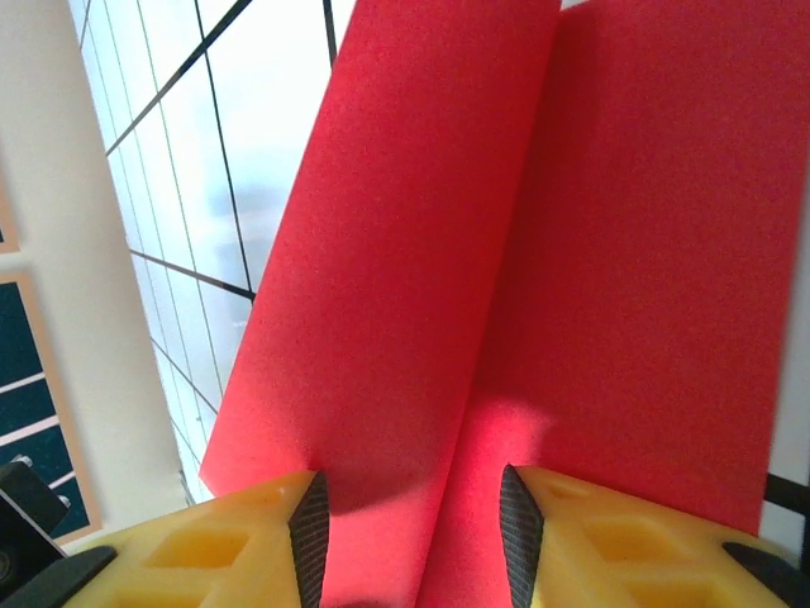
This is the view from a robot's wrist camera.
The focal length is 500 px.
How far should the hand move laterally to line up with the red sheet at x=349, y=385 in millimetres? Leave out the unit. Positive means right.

-12

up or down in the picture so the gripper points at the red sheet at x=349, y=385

up

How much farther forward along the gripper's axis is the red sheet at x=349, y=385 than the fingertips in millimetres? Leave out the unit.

6

